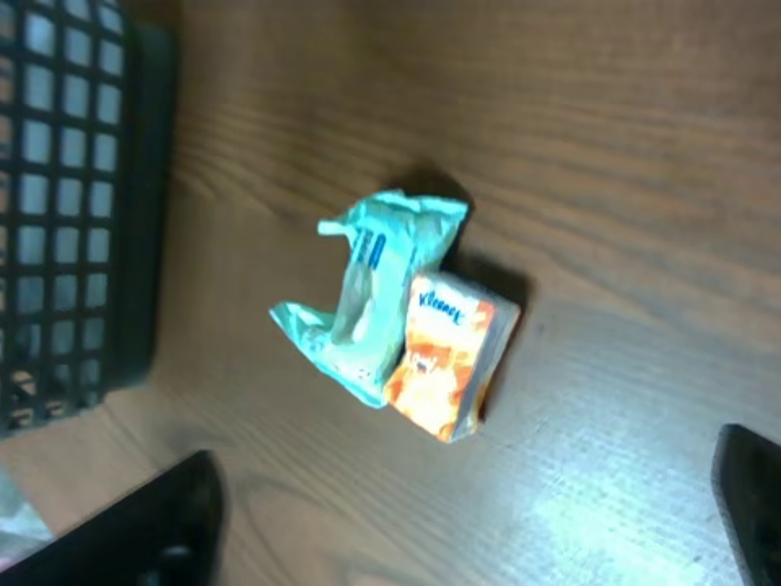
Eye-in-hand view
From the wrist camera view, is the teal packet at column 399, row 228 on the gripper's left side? Yes
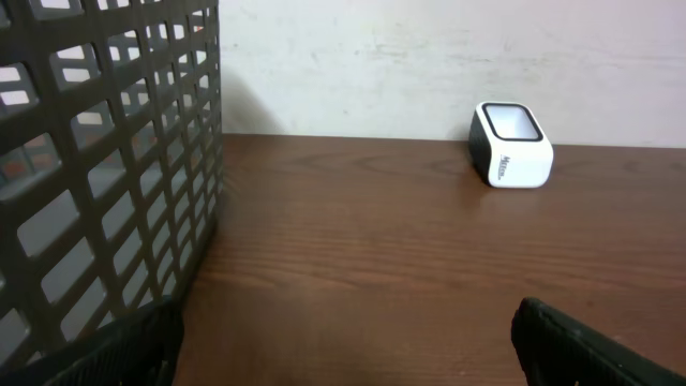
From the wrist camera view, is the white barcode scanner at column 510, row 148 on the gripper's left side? No
